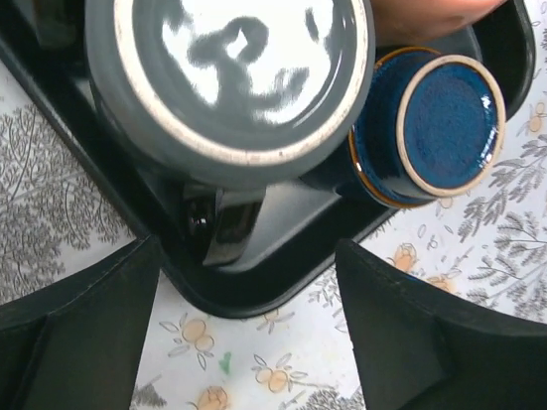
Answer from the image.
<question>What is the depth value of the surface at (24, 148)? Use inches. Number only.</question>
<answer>6.2</answer>
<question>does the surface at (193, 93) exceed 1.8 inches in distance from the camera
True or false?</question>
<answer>true</answer>
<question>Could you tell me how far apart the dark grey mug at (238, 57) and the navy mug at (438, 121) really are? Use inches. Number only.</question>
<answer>3.1</answer>
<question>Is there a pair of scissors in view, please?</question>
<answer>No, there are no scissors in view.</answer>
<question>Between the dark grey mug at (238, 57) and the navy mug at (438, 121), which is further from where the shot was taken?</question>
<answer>navy mug</answer>
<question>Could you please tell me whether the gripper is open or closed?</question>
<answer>It is open.</answer>
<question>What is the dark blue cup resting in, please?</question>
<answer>A black tray.</answer>
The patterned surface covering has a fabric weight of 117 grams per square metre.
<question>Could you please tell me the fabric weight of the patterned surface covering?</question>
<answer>Its fabric weight is 117 grams per square metre.</answer>
